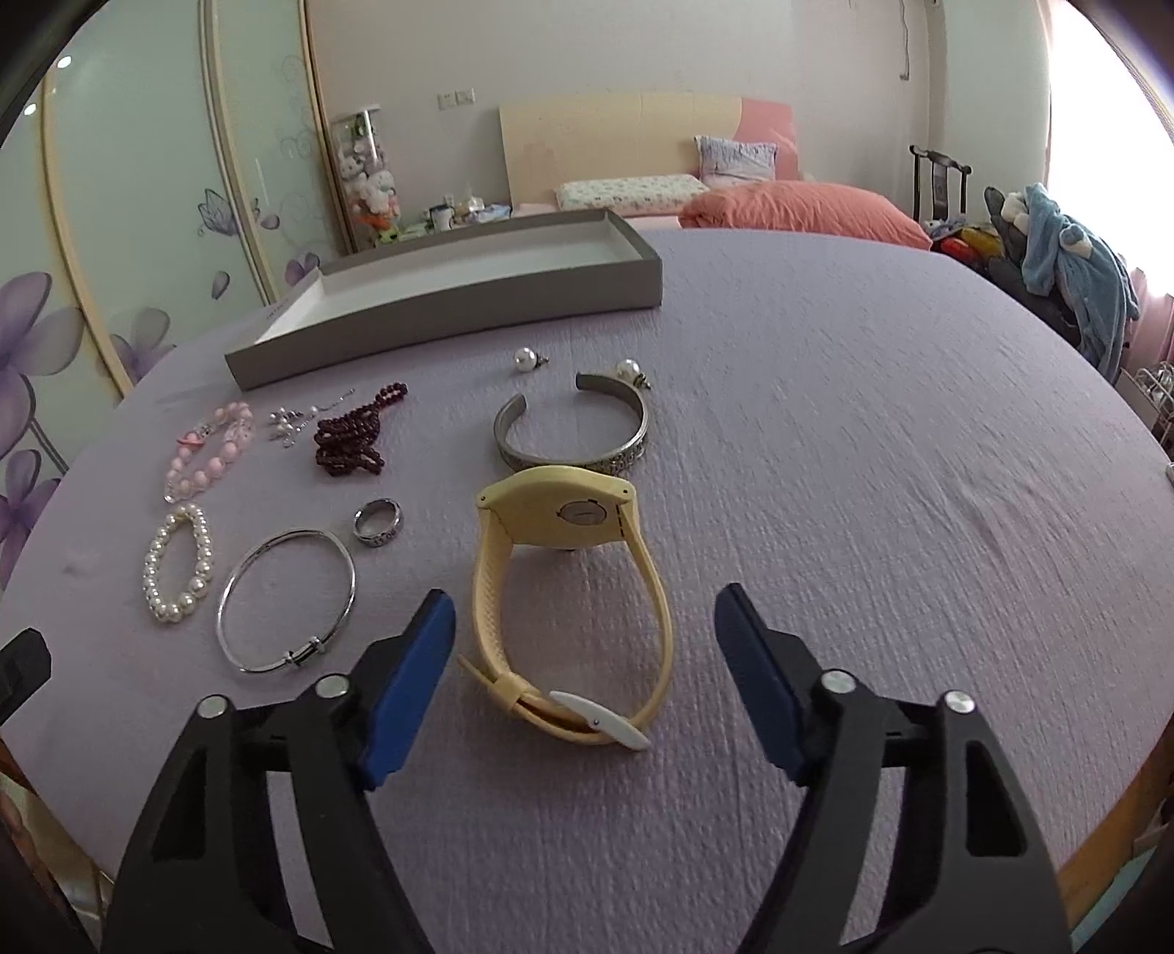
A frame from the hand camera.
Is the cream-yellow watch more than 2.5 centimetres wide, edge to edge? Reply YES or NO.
YES

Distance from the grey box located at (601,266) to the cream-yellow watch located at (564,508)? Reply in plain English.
roughly 19.1 centimetres

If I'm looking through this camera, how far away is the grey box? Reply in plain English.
Somewhere near 25.8 centimetres.

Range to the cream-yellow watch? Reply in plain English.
About 12.7 centimetres from the camera.

